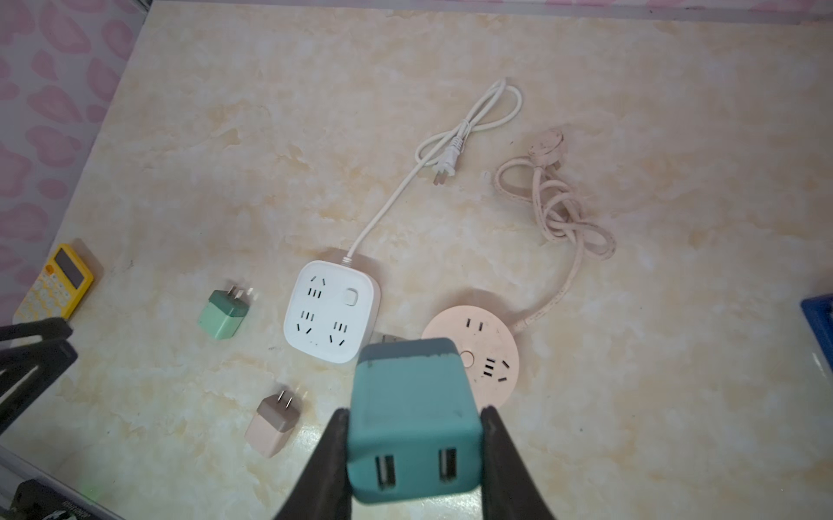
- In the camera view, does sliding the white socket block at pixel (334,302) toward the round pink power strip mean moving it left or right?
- Right
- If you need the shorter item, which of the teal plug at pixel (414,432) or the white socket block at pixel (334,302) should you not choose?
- The white socket block
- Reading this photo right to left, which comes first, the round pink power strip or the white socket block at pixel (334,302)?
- The round pink power strip
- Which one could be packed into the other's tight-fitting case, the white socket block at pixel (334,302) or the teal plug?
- The teal plug
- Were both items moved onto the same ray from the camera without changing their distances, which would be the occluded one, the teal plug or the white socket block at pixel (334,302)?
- The white socket block
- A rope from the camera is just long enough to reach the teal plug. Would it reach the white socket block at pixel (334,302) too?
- No
